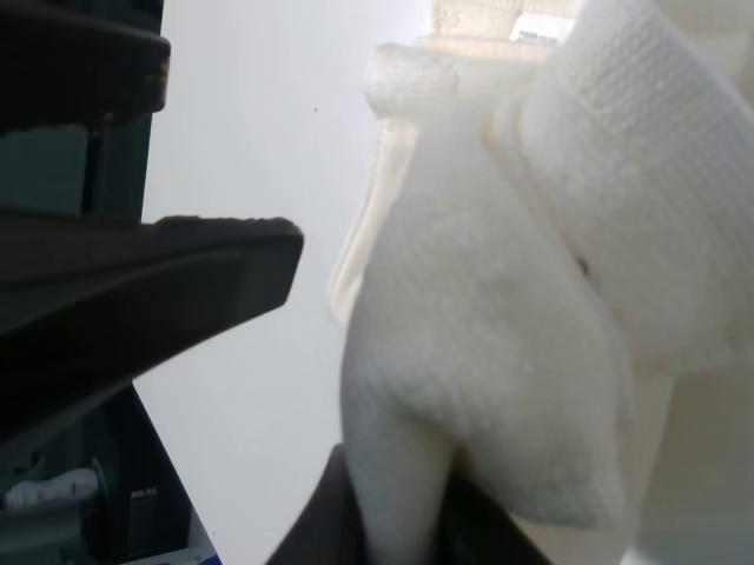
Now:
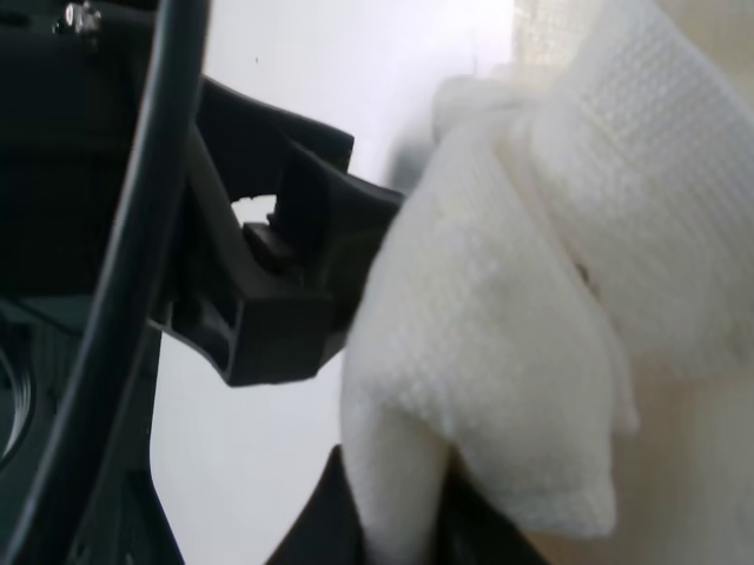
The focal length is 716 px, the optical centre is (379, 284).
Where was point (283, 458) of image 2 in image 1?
[281, 348]
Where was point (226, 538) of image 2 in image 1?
[217, 427]
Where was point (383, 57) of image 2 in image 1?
out of view
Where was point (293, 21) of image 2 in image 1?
out of view
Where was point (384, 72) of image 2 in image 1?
out of view
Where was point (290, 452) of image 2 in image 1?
[289, 342]
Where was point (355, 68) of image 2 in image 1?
out of view
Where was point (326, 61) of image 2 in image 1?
out of view
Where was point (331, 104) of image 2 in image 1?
out of view
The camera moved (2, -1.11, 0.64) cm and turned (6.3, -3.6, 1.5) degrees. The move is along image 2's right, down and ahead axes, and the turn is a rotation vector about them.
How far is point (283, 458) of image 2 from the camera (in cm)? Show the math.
Match in image 1: (281, 348)
Lens distortion: small
Corrected for the turn = (281, 348) rotated by (-6.3, 3.6, -1.5) degrees = (328, 430)
Shift in x = 328 − 283 = 45 px
Pixels from centre = 328 − 379 = -51 px
Depth = (focal length × move right − pixels from centre × move ahead) ÷ shift = (716 × 2 − (-51) × 0.64) ÷ 45 = (1432 − (-32.64)) ÷ 45 = 1464.64 ÷ 45 = 32.5 cm
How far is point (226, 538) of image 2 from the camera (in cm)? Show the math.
Match in image 1: (217, 427)
Lens distortion: small
Corrected for the turn = (217, 427) rotated by (-6.3, 3.6, -1.5) degrees = (265, 513)
Shift in x = 265 − 226 = 39 px
Pixels from centre = 265 − 379 = -114 px
Depth = (focal length × move right − pixels from centre × move ahead) ÷ shift = (716 × 2 − (-114) × 0.64) ÷ 39 = (1432 − (-72.96)) ÷ 39 = 1504.96 ÷ 39 = 38.6 cm
